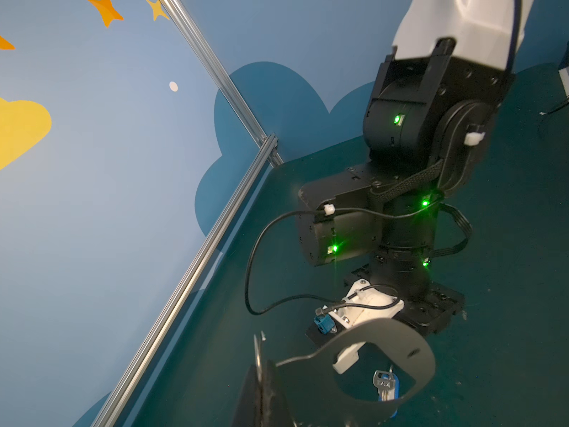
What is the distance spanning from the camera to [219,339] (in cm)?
49.7

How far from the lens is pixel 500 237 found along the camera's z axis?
1.187 feet

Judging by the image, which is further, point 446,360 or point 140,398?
point 140,398

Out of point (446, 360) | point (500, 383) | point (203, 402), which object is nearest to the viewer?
point (500, 383)

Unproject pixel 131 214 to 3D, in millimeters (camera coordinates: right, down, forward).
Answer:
(-368, 4, 535)

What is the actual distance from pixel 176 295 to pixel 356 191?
512mm

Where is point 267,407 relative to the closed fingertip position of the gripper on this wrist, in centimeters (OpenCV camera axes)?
(0.6, -0.7, -2.3)

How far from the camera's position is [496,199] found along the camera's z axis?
40.2cm

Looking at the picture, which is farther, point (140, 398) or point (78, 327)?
point (140, 398)

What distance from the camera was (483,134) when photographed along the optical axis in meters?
0.179

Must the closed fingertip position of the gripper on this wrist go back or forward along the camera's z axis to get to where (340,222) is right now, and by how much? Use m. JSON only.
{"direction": "forward", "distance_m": 0.118}

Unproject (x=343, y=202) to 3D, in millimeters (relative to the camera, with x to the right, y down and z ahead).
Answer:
(47, -7, 205)

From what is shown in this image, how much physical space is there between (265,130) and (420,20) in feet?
2.256

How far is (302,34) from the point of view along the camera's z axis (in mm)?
637

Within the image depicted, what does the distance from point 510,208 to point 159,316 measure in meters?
0.705

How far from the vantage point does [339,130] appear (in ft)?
2.518

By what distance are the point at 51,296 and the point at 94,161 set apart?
27.2 centimetres

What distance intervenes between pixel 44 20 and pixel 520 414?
91.2cm

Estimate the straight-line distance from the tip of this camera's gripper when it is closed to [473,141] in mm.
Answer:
191

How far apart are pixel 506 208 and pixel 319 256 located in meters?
0.336

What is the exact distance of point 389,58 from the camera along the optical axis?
21.9 cm

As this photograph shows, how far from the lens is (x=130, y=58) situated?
57.5 centimetres

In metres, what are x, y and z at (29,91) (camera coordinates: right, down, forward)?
(-0.487, -0.218, 0.428)

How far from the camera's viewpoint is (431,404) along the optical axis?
0.896 ft

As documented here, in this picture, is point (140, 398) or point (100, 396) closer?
point (100, 396)

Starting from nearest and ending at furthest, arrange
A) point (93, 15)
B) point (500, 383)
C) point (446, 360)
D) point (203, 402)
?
point (500, 383), point (446, 360), point (203, 402), point (93, 15)

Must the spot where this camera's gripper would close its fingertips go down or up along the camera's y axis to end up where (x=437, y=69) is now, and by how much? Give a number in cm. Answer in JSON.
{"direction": "up", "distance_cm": 14.8}
